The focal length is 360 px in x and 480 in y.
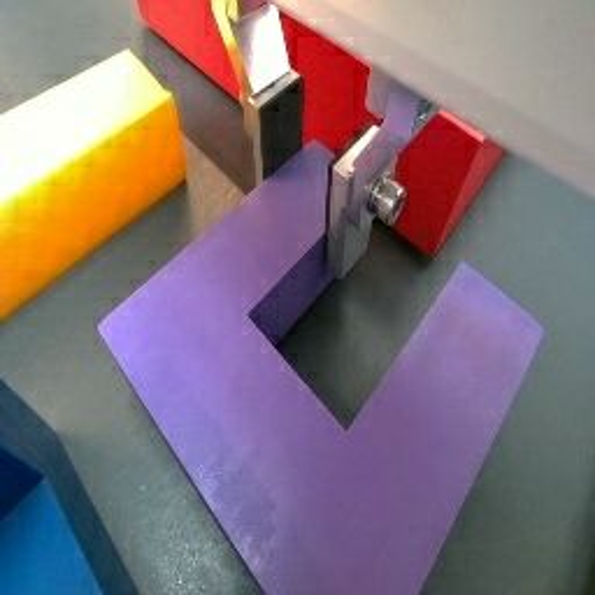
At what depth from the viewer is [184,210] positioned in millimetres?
178

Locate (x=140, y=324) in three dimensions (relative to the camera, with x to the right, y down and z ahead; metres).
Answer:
(-0.050, 0.007, 0.120)

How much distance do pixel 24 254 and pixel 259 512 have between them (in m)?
0.119

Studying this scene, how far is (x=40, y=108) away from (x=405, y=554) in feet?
0.592

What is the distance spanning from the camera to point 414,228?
0.165m

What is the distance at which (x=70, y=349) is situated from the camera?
14.3cm

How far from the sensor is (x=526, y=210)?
19.3 centimetres

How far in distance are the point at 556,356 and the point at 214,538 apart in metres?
0.149

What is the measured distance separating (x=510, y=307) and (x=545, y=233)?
0.082 meters

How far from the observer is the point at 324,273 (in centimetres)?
15.8

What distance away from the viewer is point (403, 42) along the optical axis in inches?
2.68

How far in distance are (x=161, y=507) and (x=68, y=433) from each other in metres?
0.041

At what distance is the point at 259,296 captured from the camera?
12.6cm

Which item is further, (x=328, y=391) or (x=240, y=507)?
(x=328, y=391)

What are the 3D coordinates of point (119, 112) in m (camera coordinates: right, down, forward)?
(-0.071, -0.058, 0.150)

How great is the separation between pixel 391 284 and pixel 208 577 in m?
0.114

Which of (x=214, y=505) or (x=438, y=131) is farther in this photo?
(x=438, y=131)

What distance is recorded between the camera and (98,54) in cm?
23.3

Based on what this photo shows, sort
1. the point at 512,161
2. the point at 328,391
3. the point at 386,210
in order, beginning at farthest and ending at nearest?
the point at 512,161
the point at 328,391
the point at 386,210

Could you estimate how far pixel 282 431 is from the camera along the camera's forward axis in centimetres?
10.4

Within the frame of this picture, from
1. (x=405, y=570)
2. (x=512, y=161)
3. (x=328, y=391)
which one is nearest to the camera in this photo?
(x=405, y=570)

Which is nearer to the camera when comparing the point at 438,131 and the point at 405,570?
the point at 405,570

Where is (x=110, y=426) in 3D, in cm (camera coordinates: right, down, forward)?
(-6.6, 3.5, 13.1)
